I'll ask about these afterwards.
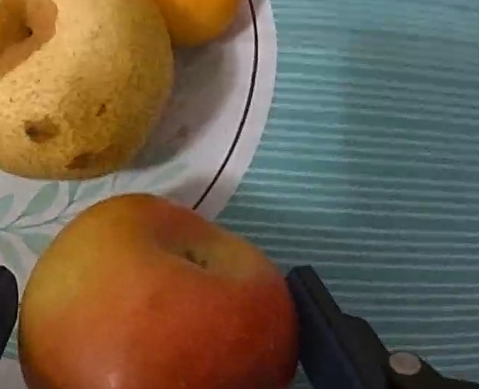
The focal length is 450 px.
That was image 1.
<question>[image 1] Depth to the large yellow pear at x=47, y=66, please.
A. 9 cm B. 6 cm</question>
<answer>A</answer>
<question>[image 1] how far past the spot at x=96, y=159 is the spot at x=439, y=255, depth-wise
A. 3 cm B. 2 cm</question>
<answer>A</answer>
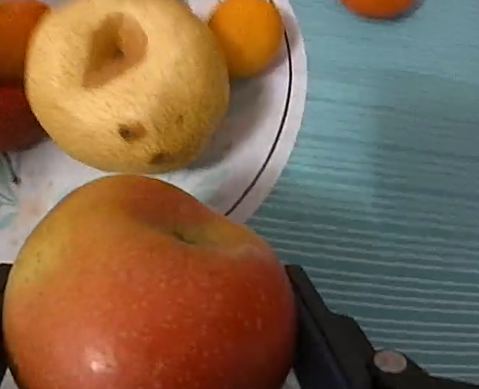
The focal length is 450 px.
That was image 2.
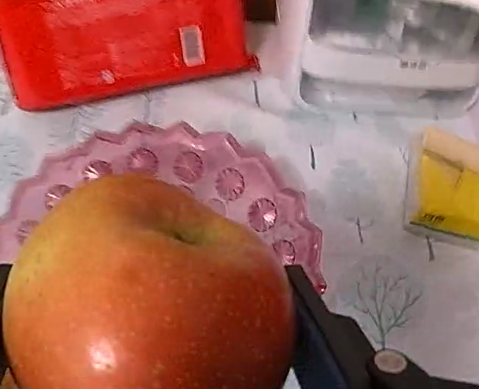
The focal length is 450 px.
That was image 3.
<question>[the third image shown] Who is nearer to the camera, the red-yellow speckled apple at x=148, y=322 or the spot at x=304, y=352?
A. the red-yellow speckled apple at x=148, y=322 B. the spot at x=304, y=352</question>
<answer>A</answer>
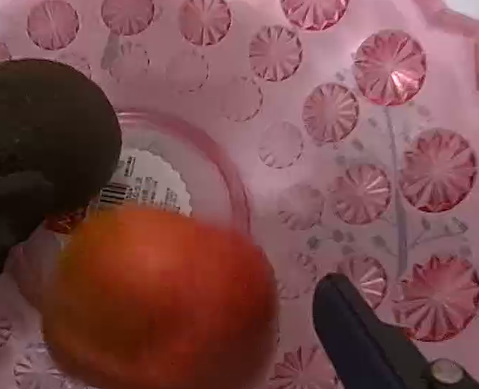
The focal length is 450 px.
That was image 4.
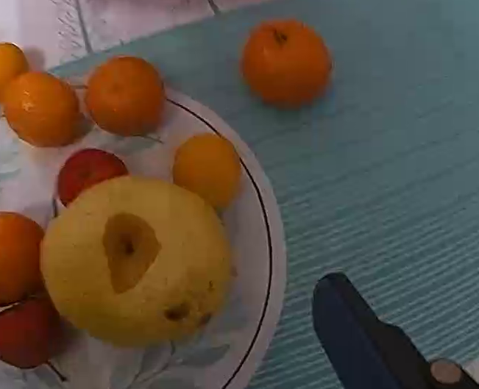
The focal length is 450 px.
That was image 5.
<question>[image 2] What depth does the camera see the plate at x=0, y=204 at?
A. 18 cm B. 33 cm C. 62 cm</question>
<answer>A</answer>
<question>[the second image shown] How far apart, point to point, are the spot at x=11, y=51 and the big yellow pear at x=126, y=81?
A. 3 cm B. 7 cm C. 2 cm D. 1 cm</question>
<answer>B</answer>
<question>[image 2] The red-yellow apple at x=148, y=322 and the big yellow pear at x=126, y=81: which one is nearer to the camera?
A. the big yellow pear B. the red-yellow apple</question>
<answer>B</answer>
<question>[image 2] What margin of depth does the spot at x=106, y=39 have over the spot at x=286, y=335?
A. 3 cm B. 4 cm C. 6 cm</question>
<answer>B</answer>
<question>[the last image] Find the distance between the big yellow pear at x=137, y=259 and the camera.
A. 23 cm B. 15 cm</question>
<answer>B</answer>
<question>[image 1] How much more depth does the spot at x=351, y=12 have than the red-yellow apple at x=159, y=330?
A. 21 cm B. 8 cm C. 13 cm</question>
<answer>B</answer>
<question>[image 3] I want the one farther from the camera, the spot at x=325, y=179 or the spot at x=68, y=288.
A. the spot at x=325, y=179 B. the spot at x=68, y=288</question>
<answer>A</answer>
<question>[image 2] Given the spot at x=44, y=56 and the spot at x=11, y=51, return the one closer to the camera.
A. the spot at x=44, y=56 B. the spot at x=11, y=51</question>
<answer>A</answer>
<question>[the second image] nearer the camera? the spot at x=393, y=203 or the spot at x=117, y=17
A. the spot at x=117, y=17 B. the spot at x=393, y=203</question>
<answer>A</answer>
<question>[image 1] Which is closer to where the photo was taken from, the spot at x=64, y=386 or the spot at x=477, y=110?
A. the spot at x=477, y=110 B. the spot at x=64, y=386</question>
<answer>B</answer>
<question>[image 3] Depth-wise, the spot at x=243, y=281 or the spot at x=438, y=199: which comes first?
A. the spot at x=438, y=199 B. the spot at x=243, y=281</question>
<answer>B</answer>
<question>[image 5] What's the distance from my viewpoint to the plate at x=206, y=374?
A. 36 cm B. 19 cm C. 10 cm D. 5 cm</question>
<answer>B</answer>
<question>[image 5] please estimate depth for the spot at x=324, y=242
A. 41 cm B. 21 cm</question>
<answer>B</answer>
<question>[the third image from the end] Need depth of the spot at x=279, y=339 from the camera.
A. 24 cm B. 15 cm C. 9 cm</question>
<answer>C</answer>
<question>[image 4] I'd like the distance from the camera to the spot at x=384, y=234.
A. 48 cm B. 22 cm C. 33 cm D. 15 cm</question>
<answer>D</answer>
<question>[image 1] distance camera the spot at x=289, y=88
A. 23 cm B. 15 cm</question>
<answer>B</answer>
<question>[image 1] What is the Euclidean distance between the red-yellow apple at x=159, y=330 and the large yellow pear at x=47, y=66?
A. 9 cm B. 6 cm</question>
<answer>B</answer>
